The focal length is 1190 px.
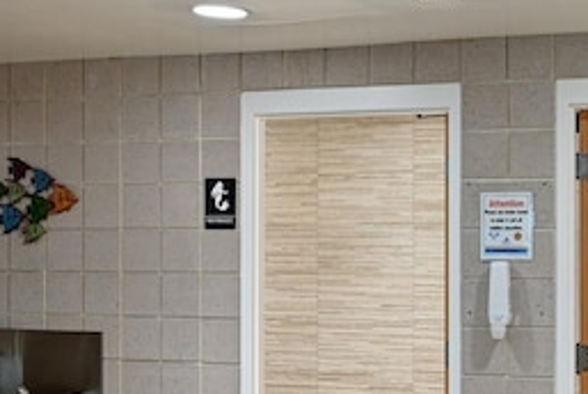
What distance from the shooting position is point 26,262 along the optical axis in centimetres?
539

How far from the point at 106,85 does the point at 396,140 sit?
1.81 metres

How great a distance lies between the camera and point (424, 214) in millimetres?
6399

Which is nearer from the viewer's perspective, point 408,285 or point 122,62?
point 122,62

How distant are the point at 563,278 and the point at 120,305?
1.93 metres

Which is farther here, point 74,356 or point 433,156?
point 433,156

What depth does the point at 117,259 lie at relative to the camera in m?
5.24

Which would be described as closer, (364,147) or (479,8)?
(479,8)

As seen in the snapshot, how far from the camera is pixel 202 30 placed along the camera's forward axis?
4561mm

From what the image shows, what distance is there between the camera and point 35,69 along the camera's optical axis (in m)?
5.41

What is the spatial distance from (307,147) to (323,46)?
183cm

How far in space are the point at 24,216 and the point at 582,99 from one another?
250 cm

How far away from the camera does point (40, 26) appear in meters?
4.53

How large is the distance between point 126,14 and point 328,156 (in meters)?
2.53

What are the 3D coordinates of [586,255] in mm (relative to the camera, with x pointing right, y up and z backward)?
(1144, -227, -4601)

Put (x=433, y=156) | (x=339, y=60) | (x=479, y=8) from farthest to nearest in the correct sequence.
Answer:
(x=433, y=156) → (x=339, y=60) → (x=479, y=8)

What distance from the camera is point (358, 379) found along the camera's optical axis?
21.5 feet

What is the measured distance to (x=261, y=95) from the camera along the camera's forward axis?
5001mm

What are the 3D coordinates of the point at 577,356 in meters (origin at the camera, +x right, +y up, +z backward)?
(1.09, -0.61, -4.53)

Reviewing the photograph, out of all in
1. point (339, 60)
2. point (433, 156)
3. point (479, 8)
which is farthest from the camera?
point (433, 156)

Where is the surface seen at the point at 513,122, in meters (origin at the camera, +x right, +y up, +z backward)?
(0.85, 0.29, -4.59)

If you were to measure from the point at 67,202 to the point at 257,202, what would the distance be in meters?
0.89

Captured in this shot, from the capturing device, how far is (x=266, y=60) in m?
5.01
